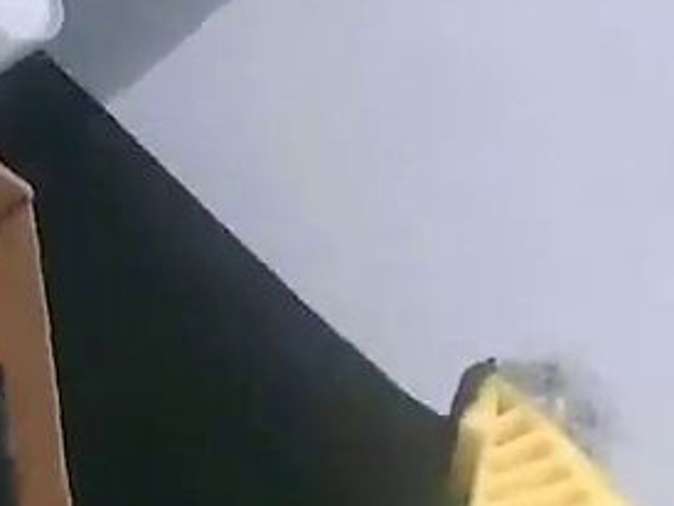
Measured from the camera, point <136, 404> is 462 millimetres away.
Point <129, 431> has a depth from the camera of 445 millimetres.
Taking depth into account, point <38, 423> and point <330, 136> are 434 millimetres apart.
